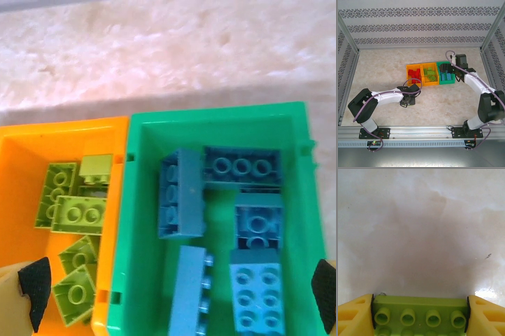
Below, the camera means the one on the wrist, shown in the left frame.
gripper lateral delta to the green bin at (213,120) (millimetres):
23 to the right
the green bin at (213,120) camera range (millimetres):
184
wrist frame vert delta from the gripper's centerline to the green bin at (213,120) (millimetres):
22 up
